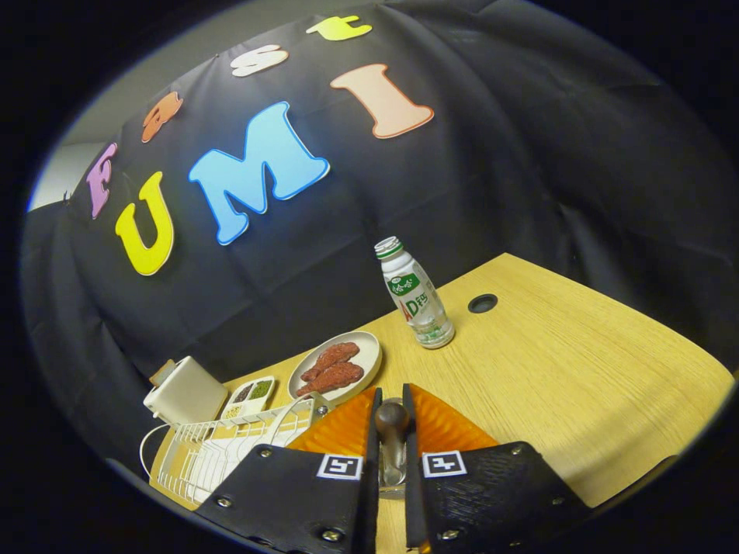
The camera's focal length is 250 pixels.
> What's the camera depth reading for the point at x=568, y=300? Report lengths in inches. Answer in JSON.
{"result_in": 11.1}
> Is the point at x=483, y=109 further back in the scene than the table at x=571, y=370? Answer in JSON.
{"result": true}
